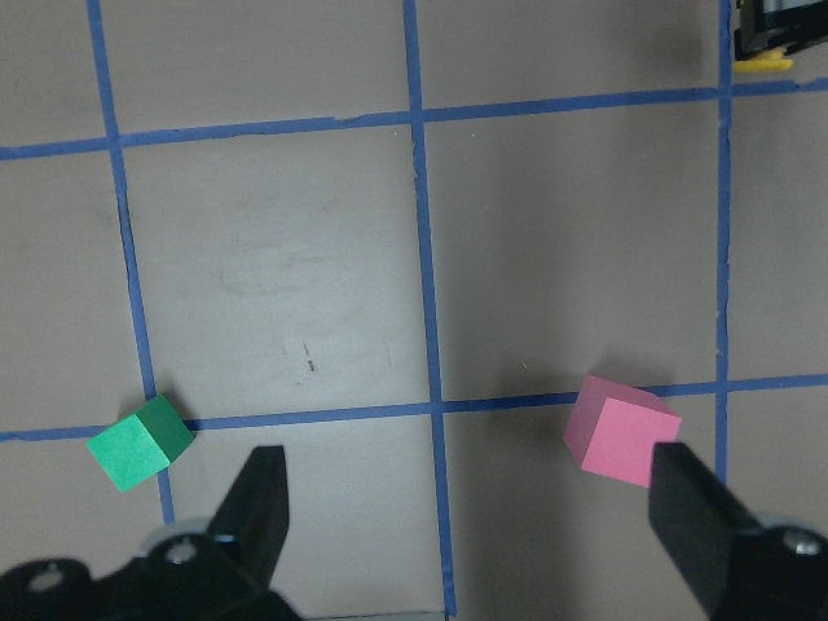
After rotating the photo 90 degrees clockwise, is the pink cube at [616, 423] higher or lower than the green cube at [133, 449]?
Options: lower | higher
lower
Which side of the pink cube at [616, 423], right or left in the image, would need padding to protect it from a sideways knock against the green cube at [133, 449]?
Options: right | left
left
